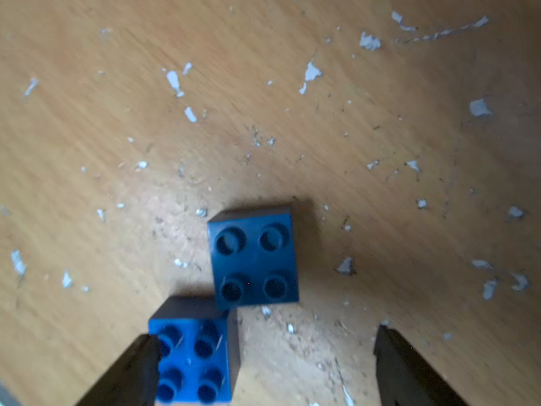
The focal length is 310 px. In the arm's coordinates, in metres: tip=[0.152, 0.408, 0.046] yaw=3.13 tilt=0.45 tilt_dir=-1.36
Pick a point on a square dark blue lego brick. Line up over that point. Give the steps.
Square dark blue lego brick: pixel (197, 329)
Where the gripper would land: (269, 297)
Offset right in the picture ≈ -0.026 m
Offset up in the picture ≈ -0.006 m
Picture right, in the arm's axes = (cos(yaw), sin(yaw)) = (cos(3.13), sin(3.13)) = (-1.000, 0.012)
Picture up, in the arm's axes = (-sin(yaw), cos(yaw)) = (-0.012, -1.000)
Move = offset right × picture right + offset up × picture up = -0.026 × (-1.000, 0.012) + (-0.006) × (-0.012, -1.000) = (0.026, 0.006) m
New position = tip + move = (0.152, 0.408) + (0.026, 0.006) = (0.178, 0.414) m
Length of the move = √(0.026² + 0.006²) = 0.027 m
Lined up before the move (within 0.02 m)? 0.027 ≥ 0.02, so no
